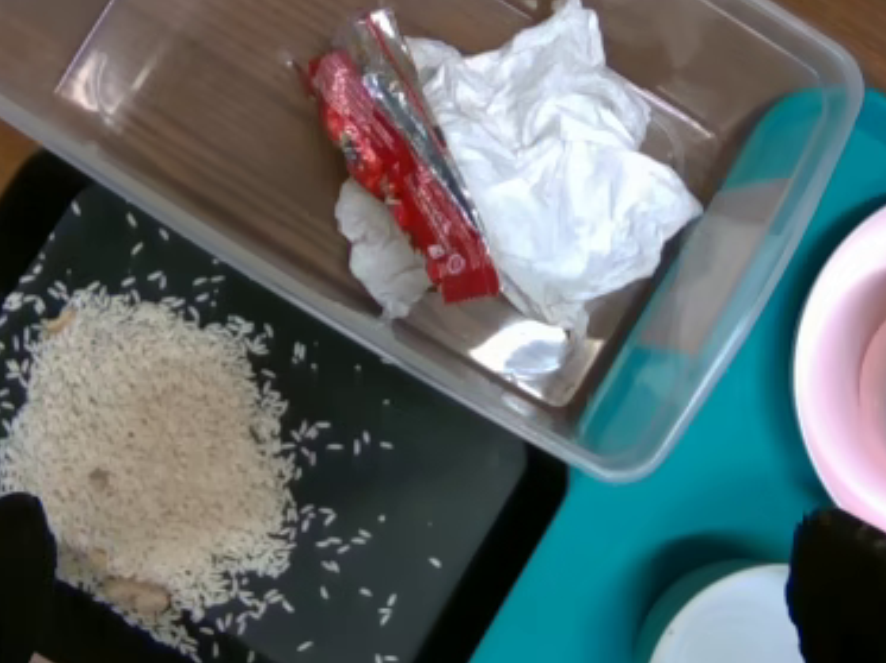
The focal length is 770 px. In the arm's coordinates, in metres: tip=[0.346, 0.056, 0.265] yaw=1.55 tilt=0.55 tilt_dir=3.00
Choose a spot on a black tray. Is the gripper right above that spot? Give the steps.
Black tray: at (462, 488)
Spot straight below the gripper: (381, 387)
Error right in the image: about 0.039 m
Error up in the image: about -0.047 m
Image right, in the arm's axes = (cos(yaw), sin(yaw)) = (cos(1.55), sin(1.55)) = (0.021, 1.000)
Image up, in the arm's axes = (-sin(yaw), cos(yaw)) = (-1.000, 0.021)
Move = error right * image right + error up * image up = 0.039 * (0.021, 1.000) + (-0.047) * (-1.000, 0.021) = (0.048, 0.038) m
Goal = tip + move = (0.346, 0.056) + (0.048, 0.038) = (0.394, 0.094) m
Distance to move = sqrt(0.048^2 + 0.038^2) = 0.061 m
Lined up (within 0.02 m)? 0.061 >= 0.02, so no
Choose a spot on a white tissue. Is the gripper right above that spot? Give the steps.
White tissue: at (583, 205)
Spot straight below the gripper: (381, 387)
Error right in the image: about 0.088 m
Error up in the image: about 0.082 m
Image right, in the arm's axes = (cos(yaw), sin(yaw)) = (cos(1.55), sin(1.55)) = (0.021, 1.000)
Image up, in the arm's axes = (-sin(yaw), cos(yaw)) = (-1.000, 0.021)
Move = error right * image right + error up * image up = 0.088 * (0.021, 1.000) + 0.082 * (-1.000, 0.021) = (-0.080, 0.090) m
Goal = tip + move = (0.346, 0.056) + (-0.080, 0.090) = (0.266, 0.146) m
Distance to move = sqrt((-0.080)^2 + 0.090^2) = 0.120 m
Lined up (within 0.02 m)? 0.120 >= 0.02, so no
